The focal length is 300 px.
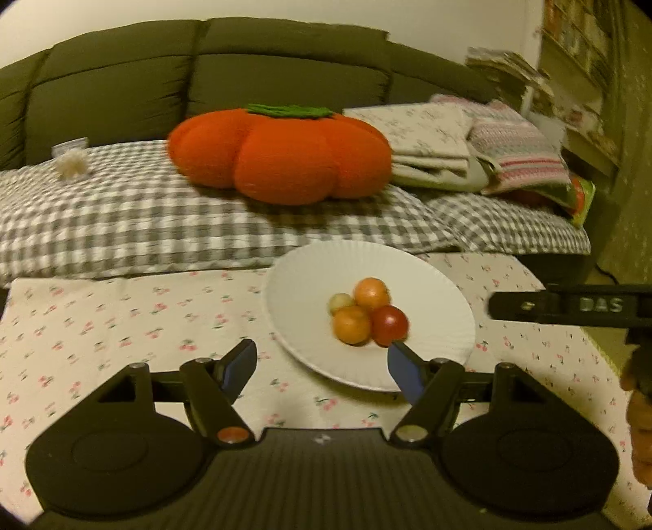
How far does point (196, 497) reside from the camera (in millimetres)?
39

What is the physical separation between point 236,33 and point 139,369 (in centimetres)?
95.0

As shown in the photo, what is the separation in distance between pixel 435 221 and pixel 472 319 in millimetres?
243

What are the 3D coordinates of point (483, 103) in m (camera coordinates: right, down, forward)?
(0.608, -0.642, 0.894)

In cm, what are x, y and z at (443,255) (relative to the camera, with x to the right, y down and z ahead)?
(17.6, -2.7, 41.6)

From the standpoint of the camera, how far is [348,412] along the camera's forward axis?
225mm

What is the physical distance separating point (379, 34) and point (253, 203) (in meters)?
0.845

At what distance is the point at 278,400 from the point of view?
0.224 meters

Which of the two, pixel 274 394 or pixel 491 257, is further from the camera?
pixel 491 257

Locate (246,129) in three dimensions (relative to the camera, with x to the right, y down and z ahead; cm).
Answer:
(-9.7, -18.5, 35.2)

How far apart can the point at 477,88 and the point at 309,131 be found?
94.1 cm

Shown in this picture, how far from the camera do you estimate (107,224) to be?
304 millimetres

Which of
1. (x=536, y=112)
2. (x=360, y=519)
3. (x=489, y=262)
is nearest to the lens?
(x=360, y=519)

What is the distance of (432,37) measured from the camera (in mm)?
911

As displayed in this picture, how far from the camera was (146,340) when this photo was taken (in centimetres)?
24.9

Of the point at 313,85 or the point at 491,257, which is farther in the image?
the point at 313,85

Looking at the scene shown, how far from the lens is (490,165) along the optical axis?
54.4cm

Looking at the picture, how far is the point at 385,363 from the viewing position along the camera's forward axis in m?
0.255

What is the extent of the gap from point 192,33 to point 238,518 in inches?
41.02

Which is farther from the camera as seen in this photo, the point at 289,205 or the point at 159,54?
the point at 159,54

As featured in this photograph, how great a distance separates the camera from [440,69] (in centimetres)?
83.1

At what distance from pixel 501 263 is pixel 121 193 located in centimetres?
58.6

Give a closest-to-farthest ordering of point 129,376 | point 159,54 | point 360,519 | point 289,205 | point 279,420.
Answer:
1. point 360,519
2. point 129,376
3. point 279,420
4. point 289,205
5. point 159,54
